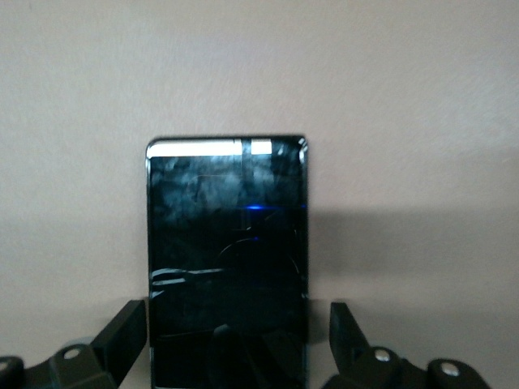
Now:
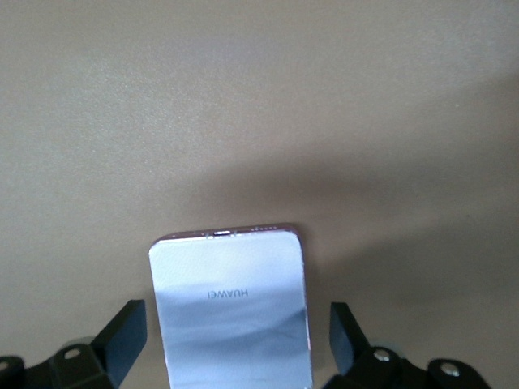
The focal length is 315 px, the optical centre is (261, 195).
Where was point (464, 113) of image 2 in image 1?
[508, 172]
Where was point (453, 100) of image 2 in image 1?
[499, 157]
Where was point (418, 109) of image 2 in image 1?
[460, 156]
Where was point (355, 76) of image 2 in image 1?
[403, 105]
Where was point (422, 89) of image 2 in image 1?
[469, 136]
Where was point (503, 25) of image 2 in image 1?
out of view
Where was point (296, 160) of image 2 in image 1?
[318, 177]
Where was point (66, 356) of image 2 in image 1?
on the gripper
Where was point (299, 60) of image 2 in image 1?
[348, 73]
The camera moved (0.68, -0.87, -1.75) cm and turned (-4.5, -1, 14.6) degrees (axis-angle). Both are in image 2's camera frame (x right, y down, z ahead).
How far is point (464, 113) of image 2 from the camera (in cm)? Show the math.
Same point in image 1: (508, 172)
Lens distortion: small
Corrected for the turn = (508, 172) rotated by (4.5, 1, -14.6) degrees = (504, 82)
Disparity in x = 504 - 464 = 40 px
Pixels from centre = 504 - 261 = 243 px
Depth = (focal length · move right - pixels from centre · move ahead) / disparity = (315 · 0.68 - 243 · (-1.75)) / 40 = (214.2 - (-425.25)) / 40 = 639.45 / 40 = 16.0 cm
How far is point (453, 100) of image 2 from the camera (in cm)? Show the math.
Same point in image 1: (499, 157)
Lens distortion: small
Corrected for the turn = (499, 157) rotated by (4.5, 1, -14.6) degrees = (492, 69)
Disparity in x = 492 - 453 = 39 px
Pixels from centre = 492 - 261 = 231 px
Depth = (focal length · move right - pixels from centre · move ahead) / disparity = (315 · 0.68 - 231 · (-1.75)) / 39 = (214.2 - (-404.25)) / 39 = 618.45 / 39 = 15.9 cm
